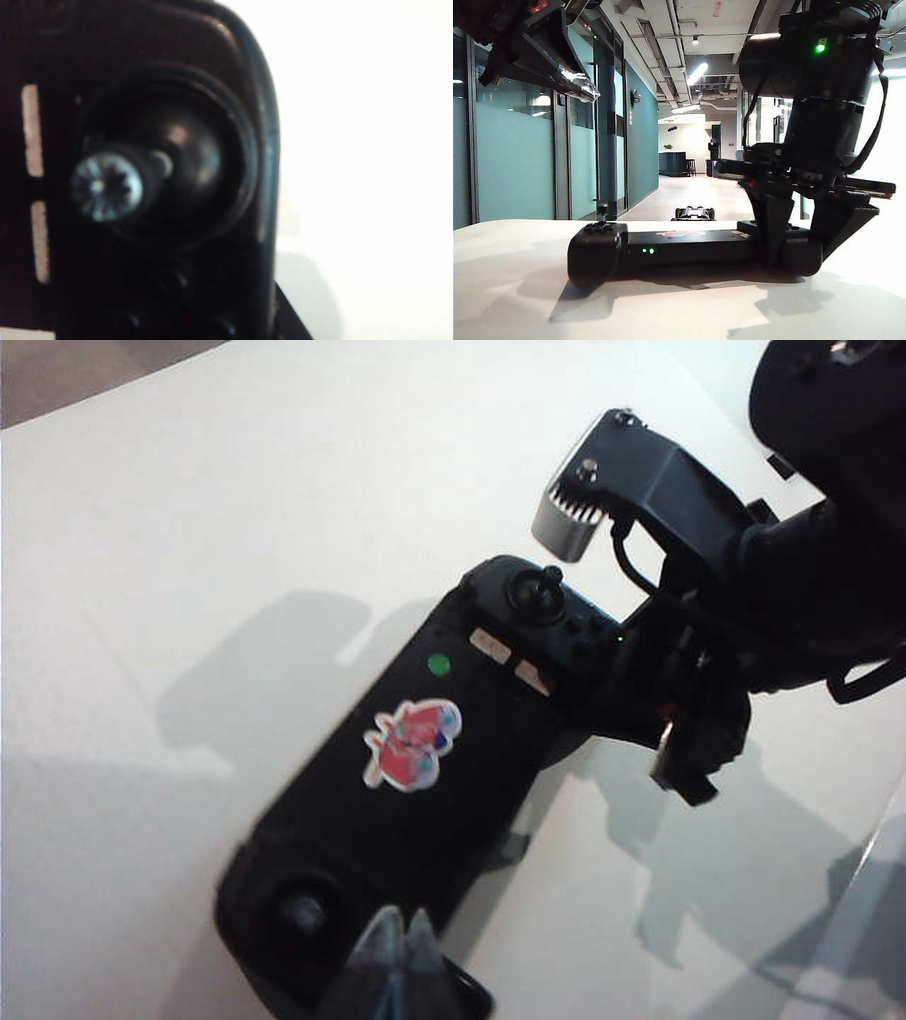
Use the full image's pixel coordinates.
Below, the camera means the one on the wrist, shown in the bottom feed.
The side of the gripper that the knob at [300, 914] is on is the left.
The red sticker at [412, 744] is located 17 cm from the end effector's fingertips.
The knob at [300, 914] appears at a camera distance of 22 cm.
